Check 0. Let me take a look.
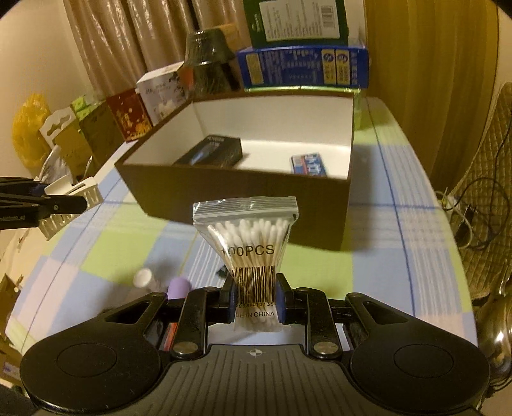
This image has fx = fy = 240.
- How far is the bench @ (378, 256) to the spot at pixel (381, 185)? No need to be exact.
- The estimated distance from the spot at pixel (381, 185) to the bench @ (378, 256) is 14 centimetres.
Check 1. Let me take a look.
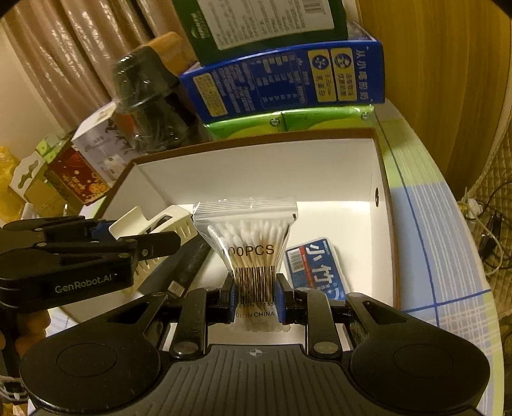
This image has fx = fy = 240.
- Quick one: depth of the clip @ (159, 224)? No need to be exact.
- The range from the camera to the clip @ (159, 224) is 19 centimetres.
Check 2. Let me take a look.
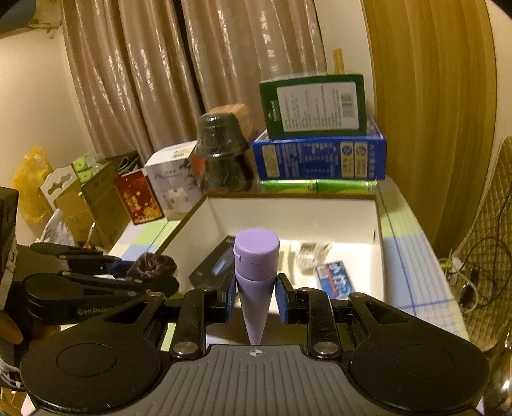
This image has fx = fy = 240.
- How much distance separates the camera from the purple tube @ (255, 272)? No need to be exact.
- The distance from the camera to the purple tube @ (255, 272) is 12 centimetres.
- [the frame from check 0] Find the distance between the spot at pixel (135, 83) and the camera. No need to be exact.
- Measured from the camera, the spot at pixel (135, 83) is 138 centimetres away.
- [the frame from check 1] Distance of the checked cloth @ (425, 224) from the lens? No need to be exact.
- In camera coordinates, the checked cloth @ (425, 224) has a depth of 25 centimetres.
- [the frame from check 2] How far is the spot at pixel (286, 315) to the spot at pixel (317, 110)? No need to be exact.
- The direct distance between the spot at pixel (286, 315) and the spot at pixel (317, 110) works out to 42 centimetres.
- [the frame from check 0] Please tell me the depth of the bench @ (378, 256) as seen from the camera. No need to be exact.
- Relative to the camera, the bench @ (378, 256) sits at a depth of 28 centimetres.
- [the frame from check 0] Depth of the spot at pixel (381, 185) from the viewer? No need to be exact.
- The distance from the camera to the spot at pixel (381, 185) is 35 centimetres.
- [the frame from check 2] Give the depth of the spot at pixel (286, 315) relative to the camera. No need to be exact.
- The estimated depth of the spot at pixel (286, 315) from the camera is 10 centimetres.
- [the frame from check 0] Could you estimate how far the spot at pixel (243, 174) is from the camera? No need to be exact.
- The estimated depth of the spot at pixel (243, 174) from the camera is 25 centimetres.
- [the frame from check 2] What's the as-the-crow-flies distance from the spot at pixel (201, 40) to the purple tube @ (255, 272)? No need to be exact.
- The real-world distance between the spot at pixel (201, 40) and the purple tube @ (255, 272) is approximately 157 centimetres.
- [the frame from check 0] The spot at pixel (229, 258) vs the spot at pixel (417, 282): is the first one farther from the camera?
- no
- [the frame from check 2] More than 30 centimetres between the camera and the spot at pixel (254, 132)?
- yes
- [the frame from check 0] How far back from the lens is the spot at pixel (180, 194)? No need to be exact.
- The camera sees the spot at pixel (180, 194) at a depth of 32 centimetres.
